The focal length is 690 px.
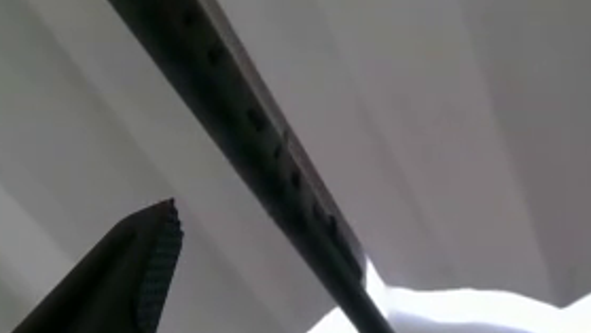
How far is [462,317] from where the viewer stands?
36.36 inches

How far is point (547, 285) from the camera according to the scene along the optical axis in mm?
861

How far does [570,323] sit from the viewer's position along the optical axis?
0.86 metres

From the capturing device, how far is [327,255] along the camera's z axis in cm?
46.9

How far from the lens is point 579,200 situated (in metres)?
0.80
